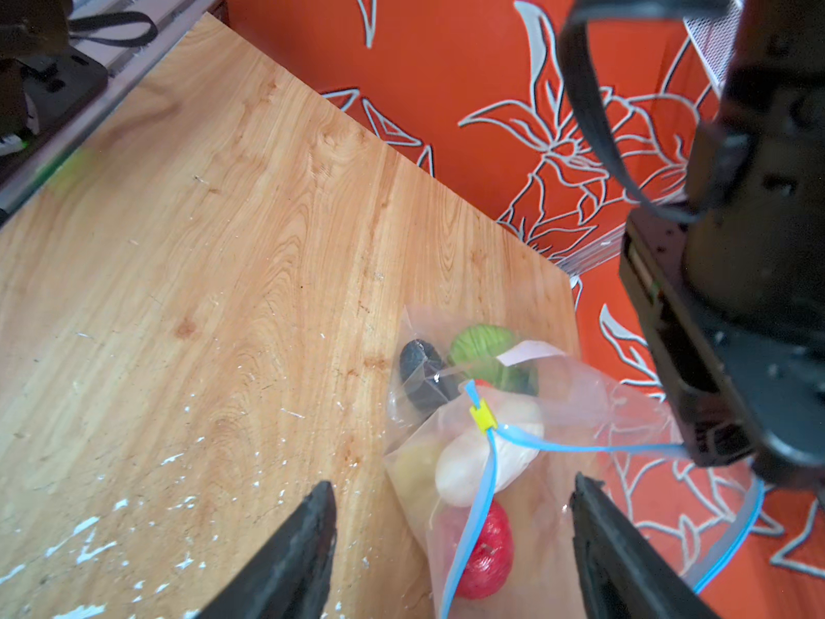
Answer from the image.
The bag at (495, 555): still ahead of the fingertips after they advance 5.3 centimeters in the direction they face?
yes

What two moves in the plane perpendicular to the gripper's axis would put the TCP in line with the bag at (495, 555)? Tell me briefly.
Go 3.1 centimeters right and 17.2 centimeters down.

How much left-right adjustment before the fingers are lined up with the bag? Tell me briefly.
3.1 centimeters right, approximately.

